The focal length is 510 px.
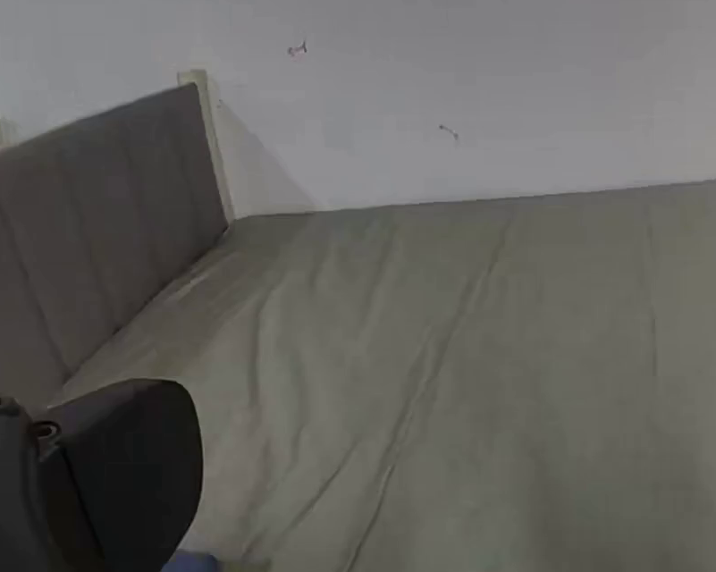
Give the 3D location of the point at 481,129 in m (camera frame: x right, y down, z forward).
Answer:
(0.269, -0.344, 1.060)

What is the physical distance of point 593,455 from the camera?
475 mm

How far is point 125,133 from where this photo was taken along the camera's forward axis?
89.4cm

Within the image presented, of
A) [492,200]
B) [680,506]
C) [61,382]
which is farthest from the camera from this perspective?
[492,200]

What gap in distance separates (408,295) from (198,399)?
36.1 centimetres

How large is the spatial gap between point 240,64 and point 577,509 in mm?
1119

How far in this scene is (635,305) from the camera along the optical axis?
2.169ft

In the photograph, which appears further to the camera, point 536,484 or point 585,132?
point 585,132

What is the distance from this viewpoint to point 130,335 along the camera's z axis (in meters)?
0.854

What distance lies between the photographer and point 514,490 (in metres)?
0.469

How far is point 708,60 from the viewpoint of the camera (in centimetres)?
83.9

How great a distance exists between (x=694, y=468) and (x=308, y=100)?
1042 millimetres

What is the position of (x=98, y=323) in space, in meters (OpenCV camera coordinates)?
(-0.449, 0.087, 0.837)

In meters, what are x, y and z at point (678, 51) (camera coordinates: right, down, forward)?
(0.682, -0.482, 0.849)

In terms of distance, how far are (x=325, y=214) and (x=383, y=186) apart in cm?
15.5

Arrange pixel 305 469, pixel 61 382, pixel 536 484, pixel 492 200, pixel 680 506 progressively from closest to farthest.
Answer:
1. pixel 680 506
2. pixel 536 484
3. pixel 305 469
4. pixel 61 382
5. pixel 492 200

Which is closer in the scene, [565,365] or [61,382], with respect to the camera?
[565,365]

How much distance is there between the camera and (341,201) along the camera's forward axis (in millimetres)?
1241

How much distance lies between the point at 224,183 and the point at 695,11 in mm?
1204

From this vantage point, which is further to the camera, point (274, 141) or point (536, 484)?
point (274, 141)

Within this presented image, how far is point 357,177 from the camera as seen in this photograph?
119.7 centimetres

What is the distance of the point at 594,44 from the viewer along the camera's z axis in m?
0.896

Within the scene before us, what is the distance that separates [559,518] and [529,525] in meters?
0.028
